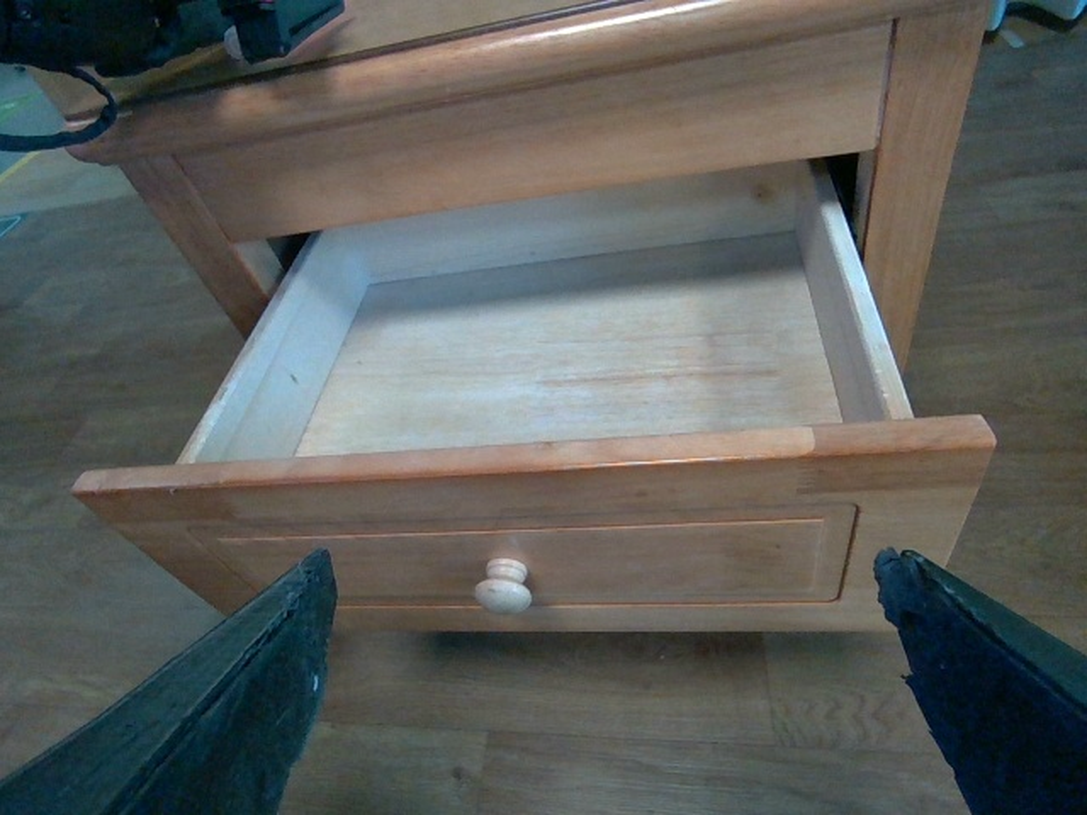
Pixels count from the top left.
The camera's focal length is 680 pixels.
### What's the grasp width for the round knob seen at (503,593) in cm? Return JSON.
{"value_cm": 2.1}

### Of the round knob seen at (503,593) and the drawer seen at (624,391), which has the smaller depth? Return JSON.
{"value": "round knob"}

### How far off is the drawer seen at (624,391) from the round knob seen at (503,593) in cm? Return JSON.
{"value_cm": 16.6}

